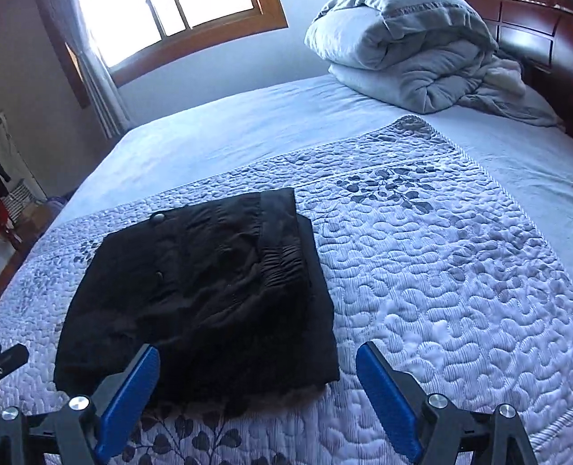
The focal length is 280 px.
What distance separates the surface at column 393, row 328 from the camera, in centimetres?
24.7 centimetres
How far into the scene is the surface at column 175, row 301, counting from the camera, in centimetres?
23.4 centimetres
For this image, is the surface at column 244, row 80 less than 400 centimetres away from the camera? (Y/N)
Y
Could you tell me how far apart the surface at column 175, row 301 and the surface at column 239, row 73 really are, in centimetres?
187.8 centimetres
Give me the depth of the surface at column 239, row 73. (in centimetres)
167.3 centimetres
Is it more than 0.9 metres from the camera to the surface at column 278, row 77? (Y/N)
Y
